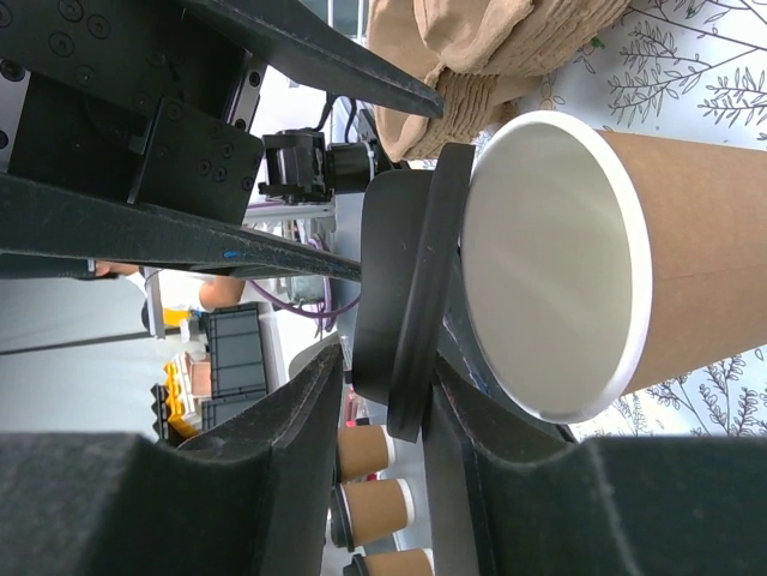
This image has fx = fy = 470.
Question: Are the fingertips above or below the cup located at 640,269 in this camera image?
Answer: below

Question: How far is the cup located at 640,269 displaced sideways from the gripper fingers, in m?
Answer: 0.057 m to the right

